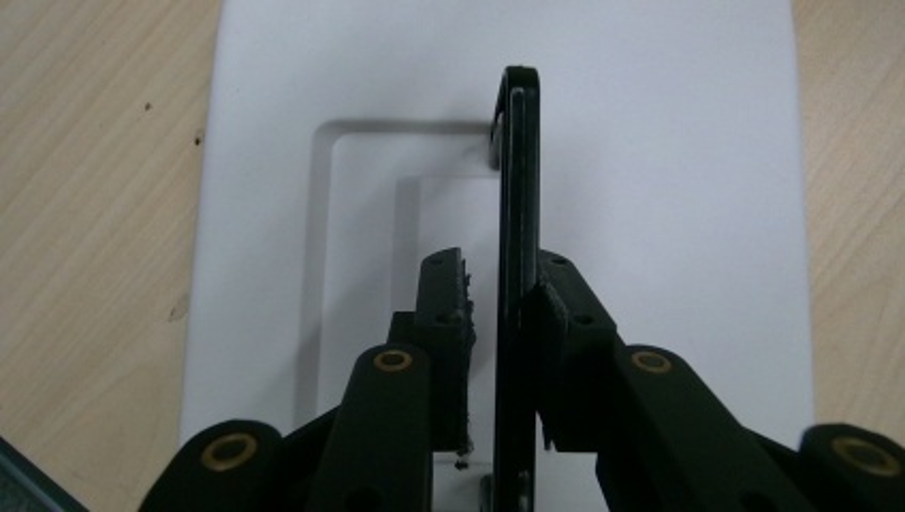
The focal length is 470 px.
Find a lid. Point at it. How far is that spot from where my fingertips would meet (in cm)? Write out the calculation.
Where the fingertips would meet: at (492, 287), depth ≈ 11.4 cm
Lid: at (660, 161), depth ≈ 15.2 cm
Ahead = object depth - fingertip depth = 15.2 - 11.4 = 3.8 cm
Right of the fingertips ≈ 5.9 cm
Down from the fingertips ≈ -3.9 cm
Total distance = sqrt(ahead^2 + right^2 + down^2) = sqrt(3.8^2 + 5.9^2 + (-3.9)^2) = 8.0 cm
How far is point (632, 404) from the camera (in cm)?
6.3
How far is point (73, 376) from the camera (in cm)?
15.7
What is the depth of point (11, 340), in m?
0.159
